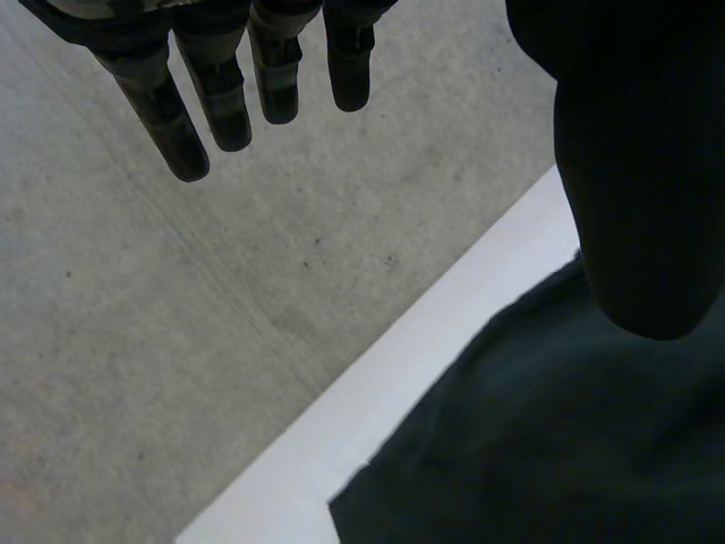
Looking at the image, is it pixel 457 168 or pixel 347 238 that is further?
pixel 457 168

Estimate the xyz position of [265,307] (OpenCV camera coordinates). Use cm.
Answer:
(-13.2, 4.3, 60.2)

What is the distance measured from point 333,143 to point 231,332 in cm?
31.9

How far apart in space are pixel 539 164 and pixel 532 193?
98 mm

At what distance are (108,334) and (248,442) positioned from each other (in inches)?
8.51

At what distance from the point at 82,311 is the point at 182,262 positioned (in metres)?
0.125

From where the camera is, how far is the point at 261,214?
616 millimetres

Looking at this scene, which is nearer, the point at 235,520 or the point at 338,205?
the point at 235,520

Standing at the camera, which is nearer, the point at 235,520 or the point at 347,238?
the point at 235,520

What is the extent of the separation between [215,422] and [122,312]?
0.578ft

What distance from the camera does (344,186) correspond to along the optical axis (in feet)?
2.212

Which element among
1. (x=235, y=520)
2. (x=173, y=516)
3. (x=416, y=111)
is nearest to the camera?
(x=235, y=520)

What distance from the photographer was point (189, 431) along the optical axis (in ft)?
1.781

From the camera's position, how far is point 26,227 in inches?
19.87

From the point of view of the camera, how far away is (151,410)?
0.529 m

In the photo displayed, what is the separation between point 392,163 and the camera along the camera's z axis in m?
0.714

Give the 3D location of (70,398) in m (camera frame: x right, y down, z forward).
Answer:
(-0.331, 0.139, 0.499)

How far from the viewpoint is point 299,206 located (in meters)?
0.641

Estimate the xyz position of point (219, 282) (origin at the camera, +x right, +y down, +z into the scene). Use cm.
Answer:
(-18.9, 0.9, 58.2)

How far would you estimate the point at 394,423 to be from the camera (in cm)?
39.2

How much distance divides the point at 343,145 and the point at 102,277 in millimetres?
379

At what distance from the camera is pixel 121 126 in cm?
56.0

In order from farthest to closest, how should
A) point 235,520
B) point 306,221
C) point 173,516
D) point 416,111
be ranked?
point 416,111 → point 306,221 → point 173,516 → point 235,520
